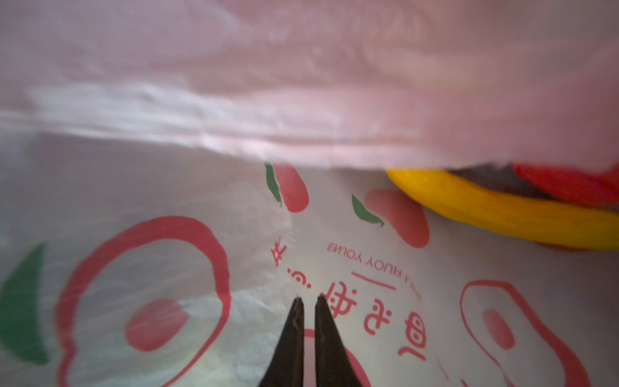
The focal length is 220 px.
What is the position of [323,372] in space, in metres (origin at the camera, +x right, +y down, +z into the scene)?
(0.005, 0.049, 0.061)

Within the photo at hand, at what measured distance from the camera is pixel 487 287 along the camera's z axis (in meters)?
0.165

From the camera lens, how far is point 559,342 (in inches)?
5.81

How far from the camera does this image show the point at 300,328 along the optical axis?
0.254 feet

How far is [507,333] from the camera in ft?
0.517

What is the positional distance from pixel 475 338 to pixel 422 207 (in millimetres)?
97

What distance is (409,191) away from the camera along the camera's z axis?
17.1 centimetres

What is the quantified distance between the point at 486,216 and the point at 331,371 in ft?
0.508

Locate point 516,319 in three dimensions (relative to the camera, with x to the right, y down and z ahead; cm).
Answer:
(15.3, 8.9, 15.7)

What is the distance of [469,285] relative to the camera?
0.169 meters

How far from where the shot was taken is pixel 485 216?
153mm

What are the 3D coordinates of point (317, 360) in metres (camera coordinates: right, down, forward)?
(0.004, 0.052, 0.071)

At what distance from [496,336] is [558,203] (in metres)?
0.097

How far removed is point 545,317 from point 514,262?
3.7 centimetres

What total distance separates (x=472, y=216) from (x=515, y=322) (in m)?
0.078

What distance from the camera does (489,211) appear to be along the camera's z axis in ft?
0.498

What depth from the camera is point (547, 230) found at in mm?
142
